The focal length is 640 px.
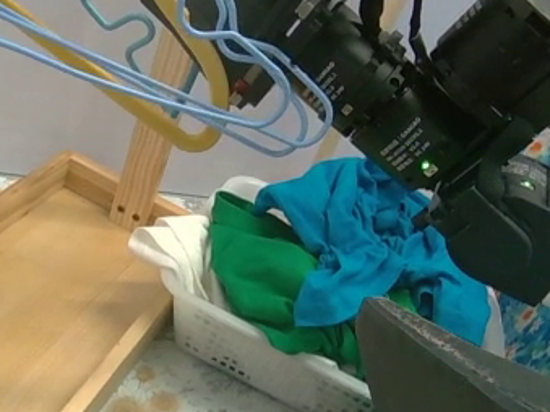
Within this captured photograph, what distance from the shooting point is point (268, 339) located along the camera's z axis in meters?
0.575

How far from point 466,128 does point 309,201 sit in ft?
0.936

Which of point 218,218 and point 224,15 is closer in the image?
point 224,15

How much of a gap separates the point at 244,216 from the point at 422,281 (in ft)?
0.616

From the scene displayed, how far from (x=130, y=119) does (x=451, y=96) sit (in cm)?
57.0

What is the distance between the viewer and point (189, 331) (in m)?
0.637

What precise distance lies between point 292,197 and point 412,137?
0.285 meters

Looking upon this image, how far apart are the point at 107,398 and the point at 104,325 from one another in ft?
0.299

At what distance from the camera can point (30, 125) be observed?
80.7cm

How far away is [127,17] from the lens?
0.721 metres

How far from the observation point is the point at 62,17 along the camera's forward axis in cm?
74.2

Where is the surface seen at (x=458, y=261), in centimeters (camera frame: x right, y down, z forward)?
(10.4, 3.3, 38.5)

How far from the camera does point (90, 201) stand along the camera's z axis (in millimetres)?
811

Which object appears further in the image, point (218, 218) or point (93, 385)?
point (218, 218)

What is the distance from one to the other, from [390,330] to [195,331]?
20.48 inches

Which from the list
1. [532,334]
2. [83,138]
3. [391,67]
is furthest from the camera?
[83,138]

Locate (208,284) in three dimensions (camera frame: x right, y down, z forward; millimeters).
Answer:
(-66, 77, 623)

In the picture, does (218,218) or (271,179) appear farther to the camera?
(271,179)

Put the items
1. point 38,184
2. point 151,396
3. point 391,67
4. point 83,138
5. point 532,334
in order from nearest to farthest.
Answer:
point 391,67 < point 151,396 < point 532,334 < point 38,184 < point 83,138

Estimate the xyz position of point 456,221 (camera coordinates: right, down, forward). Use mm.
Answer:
(99, 9, 371)

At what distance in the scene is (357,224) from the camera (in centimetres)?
64.5

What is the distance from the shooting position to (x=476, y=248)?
376 millimetres

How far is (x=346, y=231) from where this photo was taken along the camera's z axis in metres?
0.632
